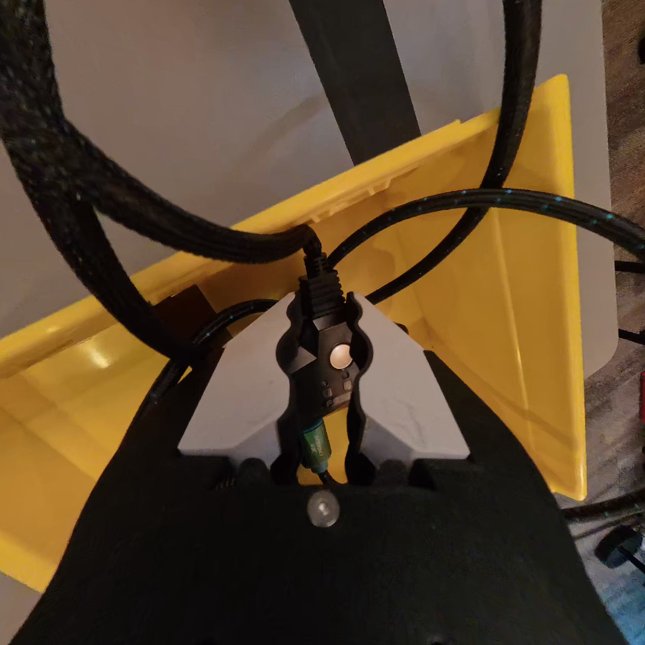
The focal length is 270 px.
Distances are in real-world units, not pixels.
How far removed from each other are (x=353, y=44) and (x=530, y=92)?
0.394 ft

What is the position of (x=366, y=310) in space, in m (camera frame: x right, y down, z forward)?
(0.018, -0.005, 0.115)

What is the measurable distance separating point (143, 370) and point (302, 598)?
0.562 feet

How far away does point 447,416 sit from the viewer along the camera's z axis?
0.071 metres

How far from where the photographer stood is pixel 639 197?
1137mm

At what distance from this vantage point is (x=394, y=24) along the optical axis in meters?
0.149

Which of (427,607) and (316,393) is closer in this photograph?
(427,607)

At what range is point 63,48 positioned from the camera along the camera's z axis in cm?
12.0

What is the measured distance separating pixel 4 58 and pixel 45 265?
0.151m

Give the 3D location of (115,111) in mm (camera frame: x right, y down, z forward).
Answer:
(-100, -103, 131)

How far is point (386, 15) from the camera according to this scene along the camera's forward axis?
14.6 centimetres

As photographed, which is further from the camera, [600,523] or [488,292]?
[600,523]

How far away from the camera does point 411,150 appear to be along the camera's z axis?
0.075 m

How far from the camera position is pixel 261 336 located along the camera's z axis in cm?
9.9

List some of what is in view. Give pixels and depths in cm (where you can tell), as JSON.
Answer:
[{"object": "green metal-shelled plug", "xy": [315, 445], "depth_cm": 14.2}, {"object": "round silver button", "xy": [342, 356]}, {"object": "yellow plastic bin", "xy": [488, 279], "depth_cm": 13.4}]

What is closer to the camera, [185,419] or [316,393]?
[185,419]

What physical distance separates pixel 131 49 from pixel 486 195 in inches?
6.70

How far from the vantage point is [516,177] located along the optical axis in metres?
0.096
